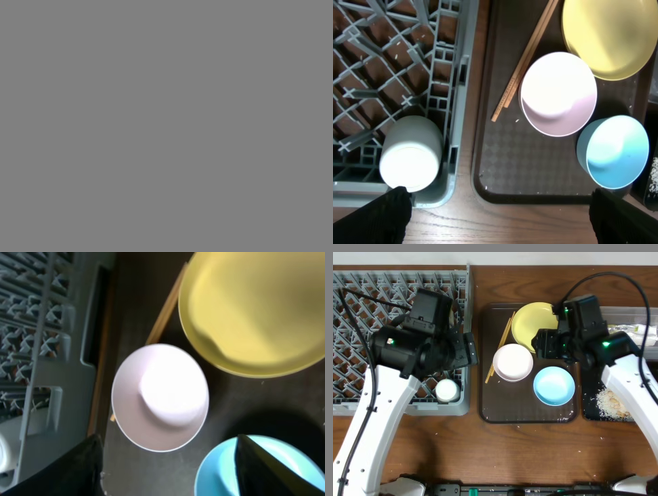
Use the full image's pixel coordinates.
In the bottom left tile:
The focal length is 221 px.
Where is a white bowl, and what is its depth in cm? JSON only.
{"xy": [159, 398], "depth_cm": 29.3}
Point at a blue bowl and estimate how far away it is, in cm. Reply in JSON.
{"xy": [221, 472], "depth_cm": 25.3}
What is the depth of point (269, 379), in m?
0.25
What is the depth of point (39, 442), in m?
0.27
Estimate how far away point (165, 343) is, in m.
0.30
